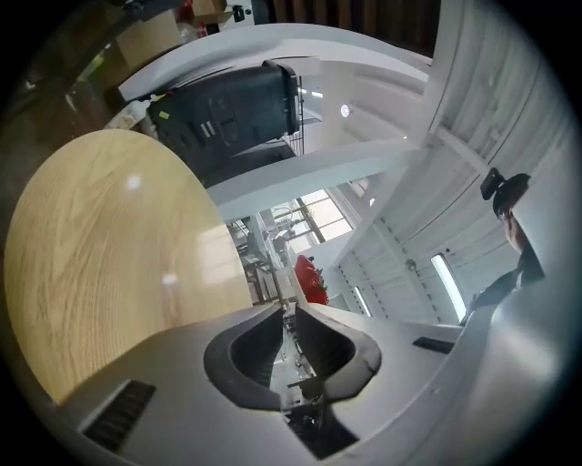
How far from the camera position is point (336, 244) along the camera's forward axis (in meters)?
5.30

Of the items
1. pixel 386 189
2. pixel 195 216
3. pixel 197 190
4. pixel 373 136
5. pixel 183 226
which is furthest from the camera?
pixel 373 136

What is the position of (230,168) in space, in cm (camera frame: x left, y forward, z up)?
(51.6, 107.0, 56.0)

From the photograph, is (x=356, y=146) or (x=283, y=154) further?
(x=283, y=154)

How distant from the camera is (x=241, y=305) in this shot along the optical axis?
363mm

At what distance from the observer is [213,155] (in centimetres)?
78.4

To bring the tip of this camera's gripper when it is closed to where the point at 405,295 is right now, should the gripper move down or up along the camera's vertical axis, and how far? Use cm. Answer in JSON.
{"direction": "down", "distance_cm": 120.7}

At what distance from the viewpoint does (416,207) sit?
4.853 feet

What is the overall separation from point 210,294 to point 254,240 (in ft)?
2.19

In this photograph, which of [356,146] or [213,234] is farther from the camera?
[356,146]

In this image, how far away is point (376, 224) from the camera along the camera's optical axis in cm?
229.0

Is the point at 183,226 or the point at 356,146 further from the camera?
the point at 356,146

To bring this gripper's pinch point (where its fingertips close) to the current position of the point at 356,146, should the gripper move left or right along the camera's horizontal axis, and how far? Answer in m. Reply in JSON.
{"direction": "right", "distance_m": 0.530}

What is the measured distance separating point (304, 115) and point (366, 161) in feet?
21.78

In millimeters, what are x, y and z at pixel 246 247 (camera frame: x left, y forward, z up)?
(303, 935, -96)

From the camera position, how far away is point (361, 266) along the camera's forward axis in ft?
11.81

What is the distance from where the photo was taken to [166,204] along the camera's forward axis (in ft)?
0.63

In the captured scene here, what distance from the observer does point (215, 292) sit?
0.26m

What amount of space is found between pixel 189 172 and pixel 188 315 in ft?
1.15

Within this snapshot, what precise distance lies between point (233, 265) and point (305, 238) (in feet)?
17.16

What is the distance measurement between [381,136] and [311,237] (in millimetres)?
4542

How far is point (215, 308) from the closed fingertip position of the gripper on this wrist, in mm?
224

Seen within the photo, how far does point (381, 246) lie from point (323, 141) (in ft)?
18.64

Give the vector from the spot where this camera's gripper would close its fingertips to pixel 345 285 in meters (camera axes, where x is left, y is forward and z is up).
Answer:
(-1.972, 4.463, -1.821)

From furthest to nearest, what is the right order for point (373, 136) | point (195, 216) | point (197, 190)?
point (373, 136) → point (197, 190) → point (195, 216)

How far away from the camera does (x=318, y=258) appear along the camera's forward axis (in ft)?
16.76

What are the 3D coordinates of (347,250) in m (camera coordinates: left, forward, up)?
(-1.622, 3.669, -0.489)
